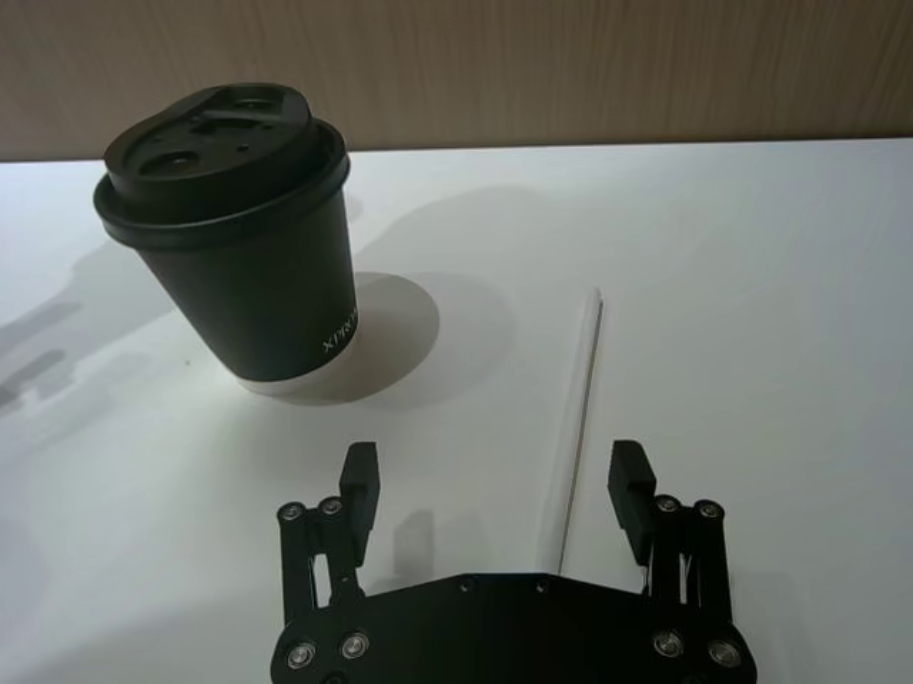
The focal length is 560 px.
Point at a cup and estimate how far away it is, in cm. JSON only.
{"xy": [220, 185], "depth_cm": 17.8}
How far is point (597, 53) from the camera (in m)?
0.367
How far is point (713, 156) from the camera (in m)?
0.391
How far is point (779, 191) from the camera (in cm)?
35.5
